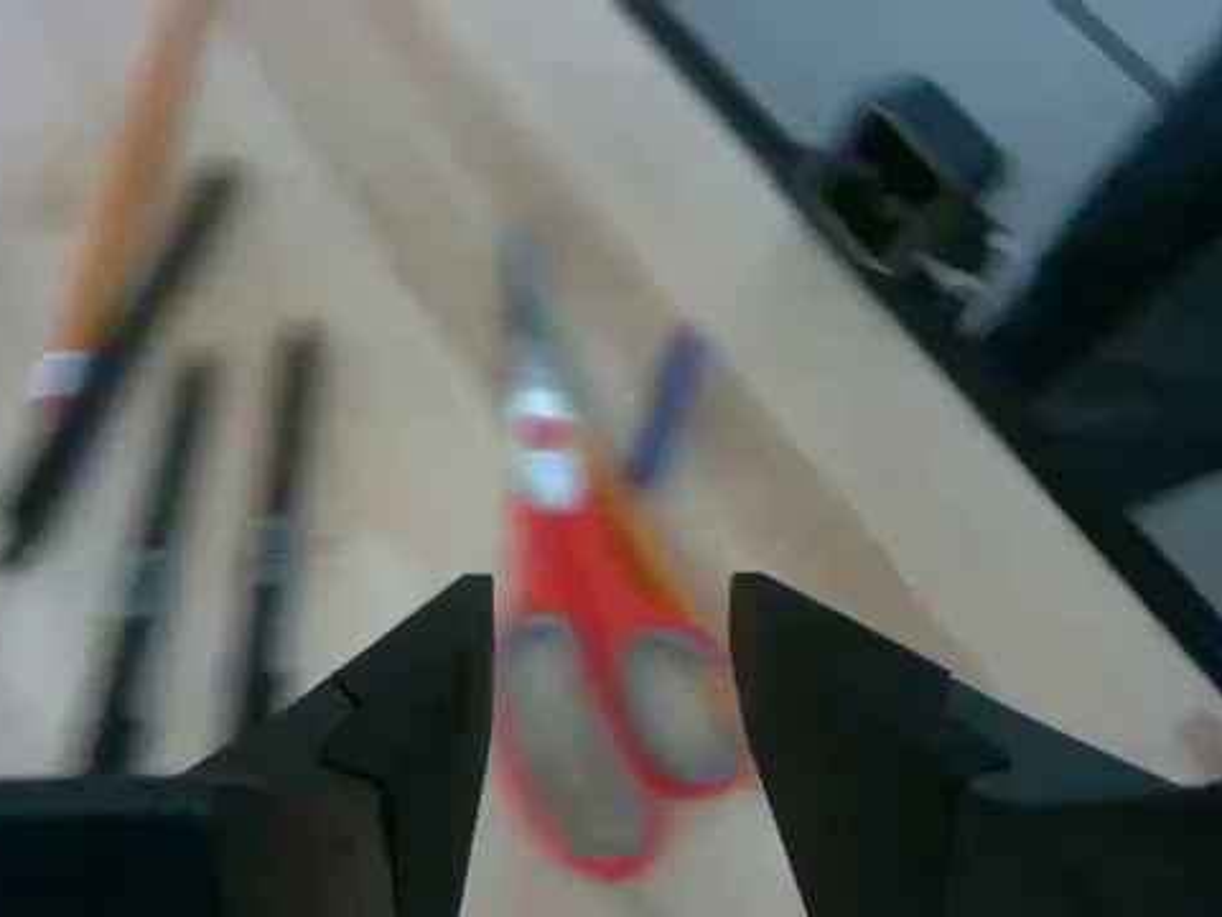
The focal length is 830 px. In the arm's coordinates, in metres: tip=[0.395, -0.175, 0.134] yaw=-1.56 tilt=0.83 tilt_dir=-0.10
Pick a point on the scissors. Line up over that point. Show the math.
Scissors: pixel (584, 727)
Where the gripper would land: (525, 747)
Offset right in the picture ≈ 0.016 m
Offset up in the picture ≈ 0.005 m
Picture right, in the arm's axes = (cos(yaw), sin(yaw)) = (cos(-1.56), sin(-1.56)) = (0.011, -1.000)
Picture up, in the arm's axes = (-sin(yaw), cos(yaw)) = (1.000, 0.011)
Move = offset right · picture right + offset up · picture up = 0.016 · (0.011, -1.000) + 0.005 · (1.000, 0.011) = (0.005, -0.016) m
Goal = tip + move = (0.395, -0.175) + (0.005, -0.016) = (0.400, -0.191) m
Distance to move = √(0.005² + (-0.016)²) = 0.017 m
Already lined up (within 0.02 m)? 0.017 < 0.02, so yes
